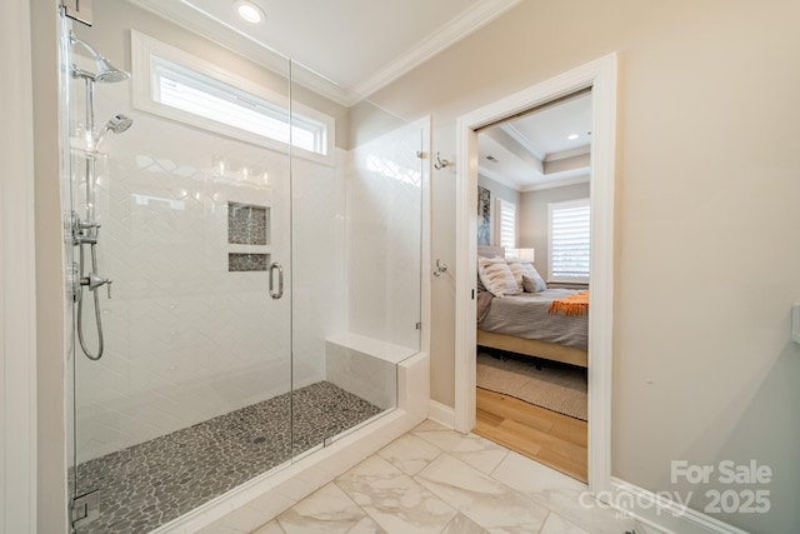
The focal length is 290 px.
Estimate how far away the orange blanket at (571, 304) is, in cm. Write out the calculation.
Edge pixels: (548, 311), (589, 298)
True size ≈ 39.9 cm
Size in pixels = √((589 - 548)² + (311 - 298)²) = 43 px
Depth = focal length × true size / size in pixels = 290 × 39.9 / 43 = 269.1 cm
